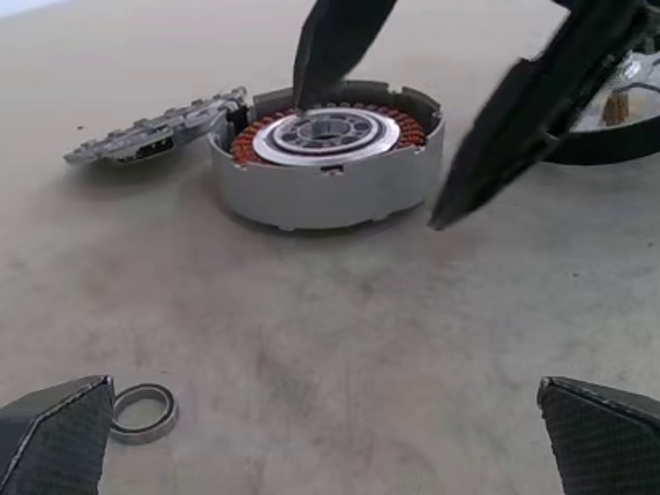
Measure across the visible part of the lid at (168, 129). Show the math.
Real size ~ 8.0 cm
Endpoints: (79, 165), (245, 99)
Apparent size = sqrt((245 - 79)**2 + (165 - 99)**2) = 179 px
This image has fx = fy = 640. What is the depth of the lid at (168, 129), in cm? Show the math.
Depth = focal length * real size / apparent size = 640 * 8.0 / 179 = 28.6 cm
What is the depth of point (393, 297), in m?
0.196
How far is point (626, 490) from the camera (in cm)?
7.8
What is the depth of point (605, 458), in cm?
8.4
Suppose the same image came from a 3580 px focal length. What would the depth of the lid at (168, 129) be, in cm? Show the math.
Depth = focal length * real size / apparent size = 3580 * 8.0 / 179 = 160.0 cm
